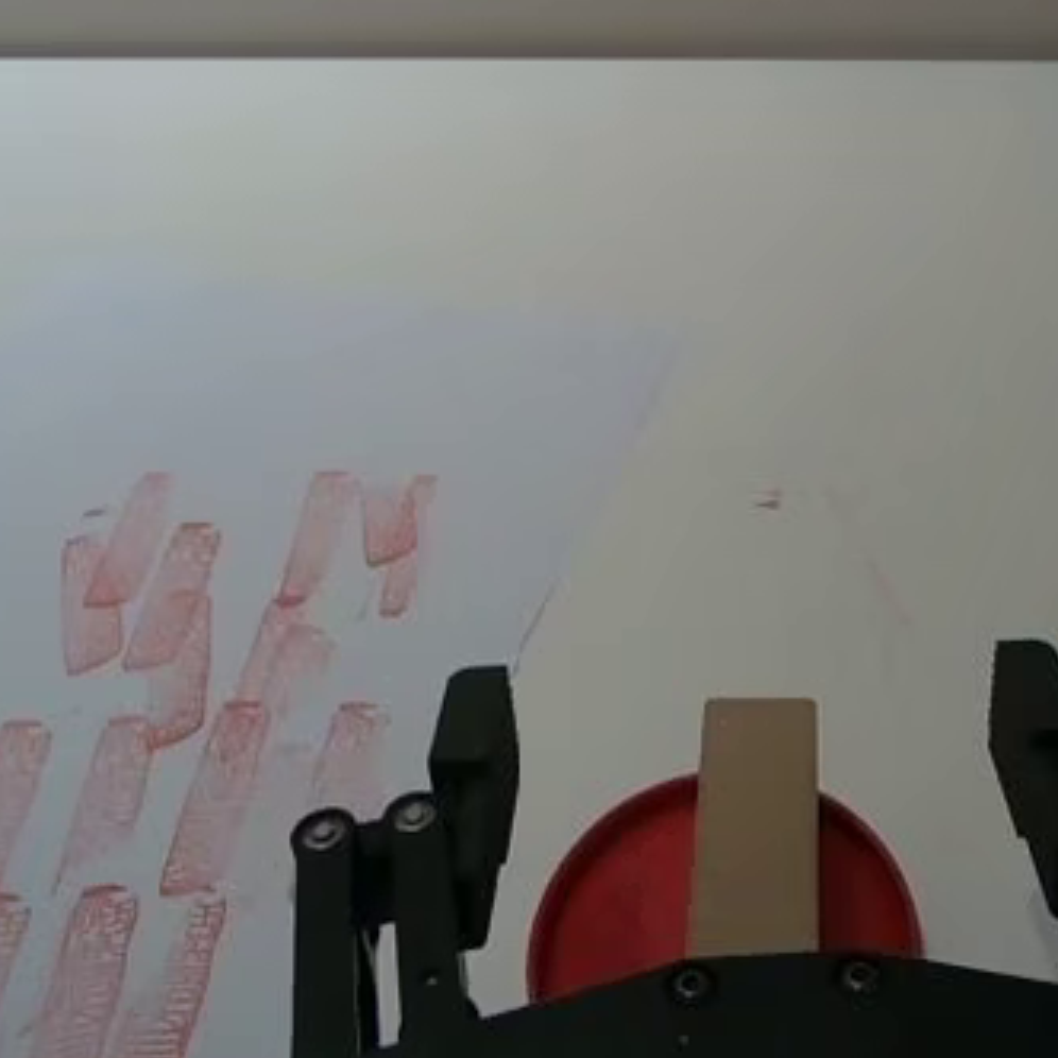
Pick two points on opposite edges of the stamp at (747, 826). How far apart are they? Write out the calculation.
Real span ≈ 1.4 cm
Opposite edges: (696, 826), (817, 826)
Apparent span = 817 - 696 = 121 px
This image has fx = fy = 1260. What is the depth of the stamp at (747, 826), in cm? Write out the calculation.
Distance from the camera = focal length * real span / apparent span = 1260 * 1.4 / 121 = 14.6 cm
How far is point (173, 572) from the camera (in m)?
0.297
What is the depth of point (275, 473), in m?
0.319
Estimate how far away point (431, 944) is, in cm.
13.0
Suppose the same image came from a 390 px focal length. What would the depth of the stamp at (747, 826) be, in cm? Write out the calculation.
Distance from the camera = focal length * real span / apparent span = 390 * 1.4 / 121 = 4.5 cm
